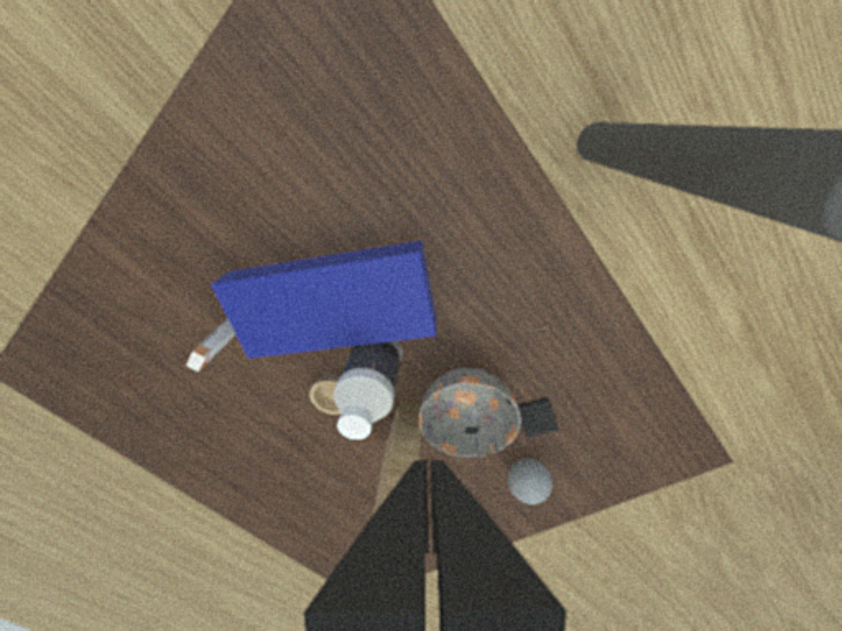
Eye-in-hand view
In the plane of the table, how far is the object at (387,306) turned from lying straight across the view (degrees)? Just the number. 11
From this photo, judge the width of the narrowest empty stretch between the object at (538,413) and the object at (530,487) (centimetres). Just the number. 3
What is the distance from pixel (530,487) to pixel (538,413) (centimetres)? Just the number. 10
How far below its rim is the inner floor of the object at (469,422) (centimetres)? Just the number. 5
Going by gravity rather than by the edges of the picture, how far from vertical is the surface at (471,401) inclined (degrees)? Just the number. 88
